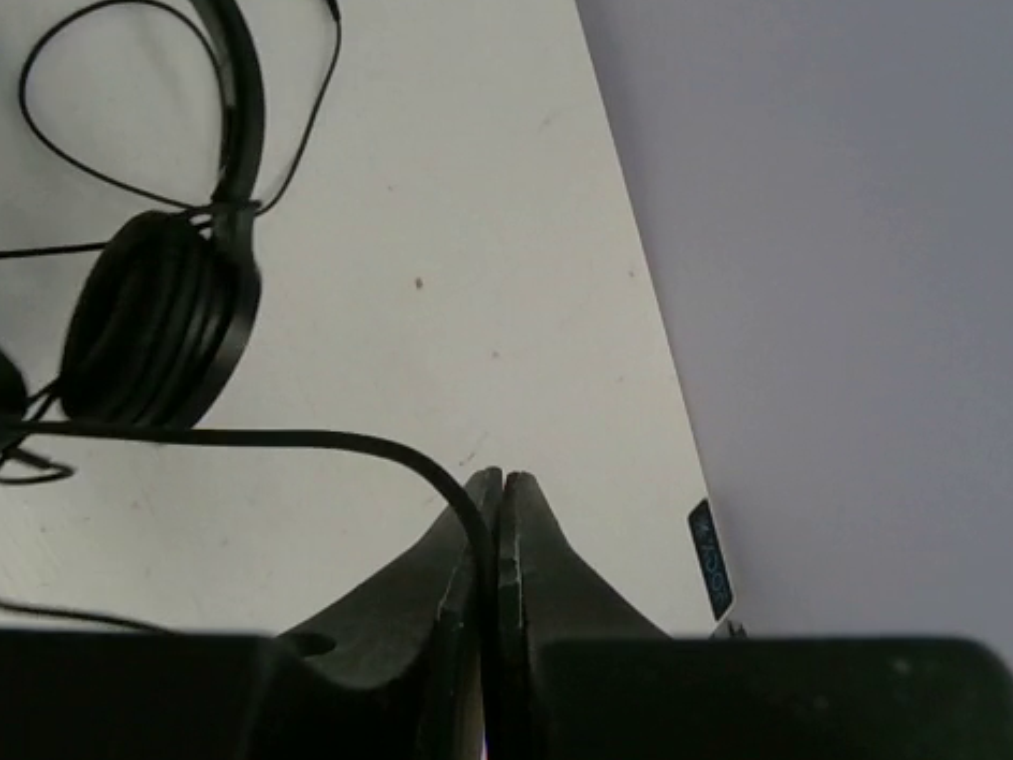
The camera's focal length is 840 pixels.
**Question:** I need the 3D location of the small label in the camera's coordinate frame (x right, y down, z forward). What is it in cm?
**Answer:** [14.4, 14.6, 71.9]

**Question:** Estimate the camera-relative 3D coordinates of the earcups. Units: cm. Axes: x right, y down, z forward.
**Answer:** [-9.7, -2.1, 22.3]

